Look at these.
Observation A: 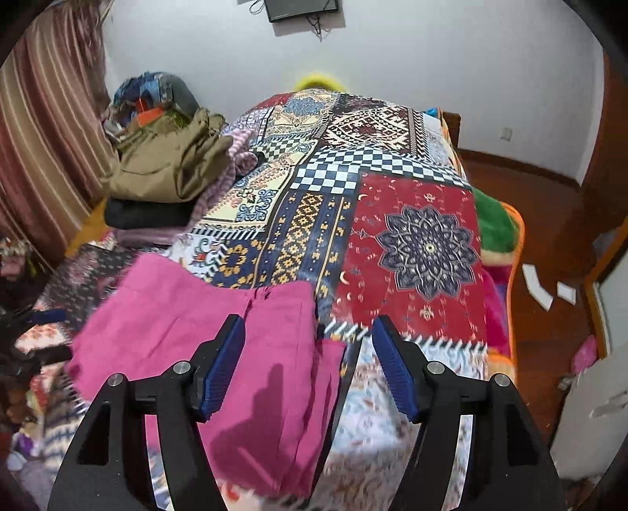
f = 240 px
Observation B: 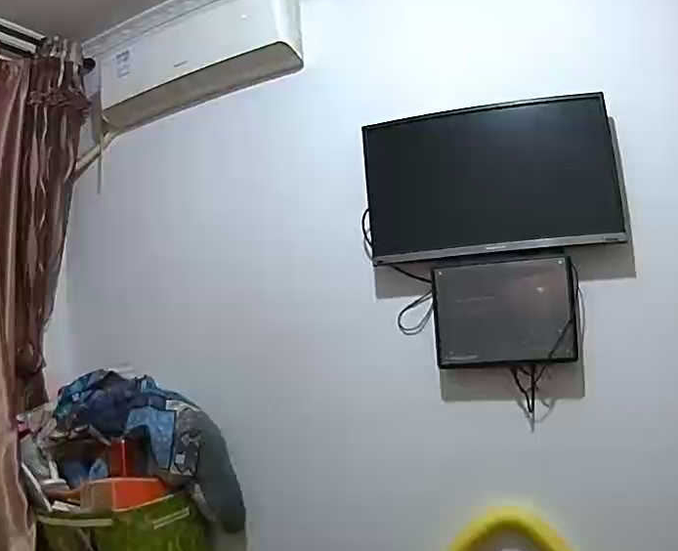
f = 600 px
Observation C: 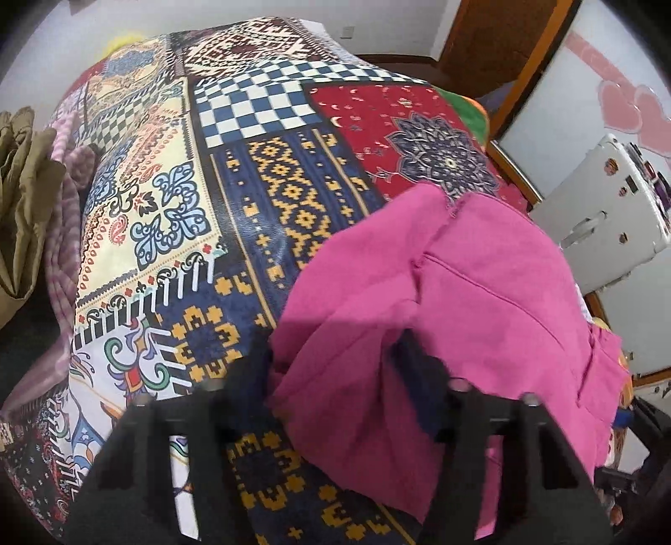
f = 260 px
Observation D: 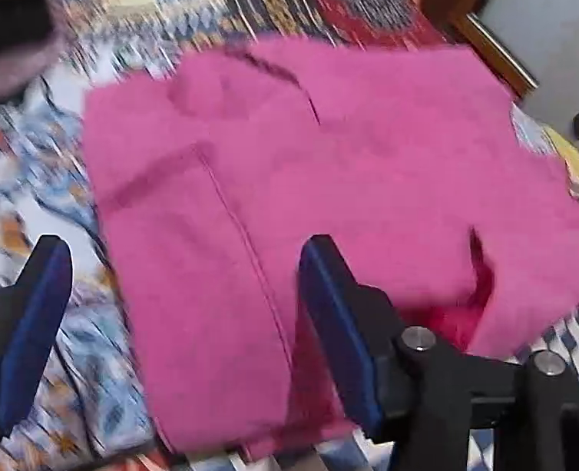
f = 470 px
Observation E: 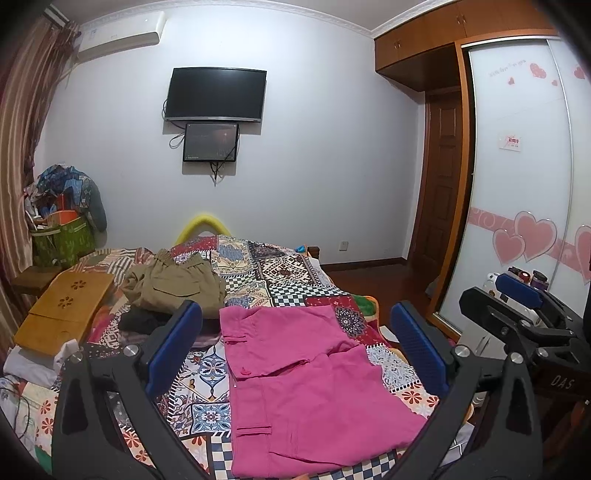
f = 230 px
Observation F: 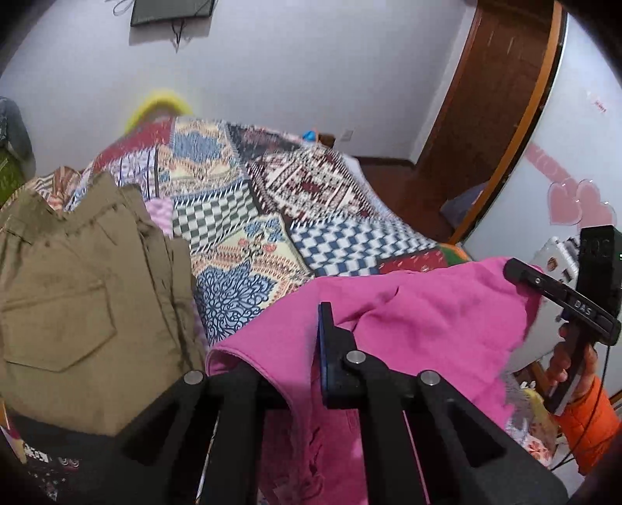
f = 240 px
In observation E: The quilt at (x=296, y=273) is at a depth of eighty-four centimetres.
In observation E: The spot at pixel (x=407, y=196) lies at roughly two hundred twenty-eight centimetres from the camera.
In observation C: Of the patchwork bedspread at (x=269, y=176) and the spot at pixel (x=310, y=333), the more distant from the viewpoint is the patchwork bedspread at (x=269, y=176).
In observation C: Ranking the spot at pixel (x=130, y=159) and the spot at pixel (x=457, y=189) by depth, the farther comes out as the spot at pixel (x=457, y=189).
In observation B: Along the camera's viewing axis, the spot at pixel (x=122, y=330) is two hundred twenty centimetres out.
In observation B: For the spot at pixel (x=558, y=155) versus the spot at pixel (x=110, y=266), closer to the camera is the spot at pixel (x=558, y=155).
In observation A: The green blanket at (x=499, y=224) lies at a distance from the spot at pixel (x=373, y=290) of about twenty centimetres.
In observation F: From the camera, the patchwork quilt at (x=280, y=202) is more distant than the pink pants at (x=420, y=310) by twenty-three centimetres.
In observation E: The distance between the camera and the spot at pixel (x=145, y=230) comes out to one hundred fifty-one centimetres.
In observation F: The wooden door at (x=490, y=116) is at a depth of one hundred twenty-two centimetres.
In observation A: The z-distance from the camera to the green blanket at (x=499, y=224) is twenty-four centimetres.
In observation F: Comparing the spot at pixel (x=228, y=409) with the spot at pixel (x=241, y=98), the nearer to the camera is the spot at pixel (x=228, y=409).
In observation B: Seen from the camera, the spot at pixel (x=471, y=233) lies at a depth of one hundred sixty-six centimetres.
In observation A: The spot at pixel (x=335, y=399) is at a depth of sixteen centimetres.
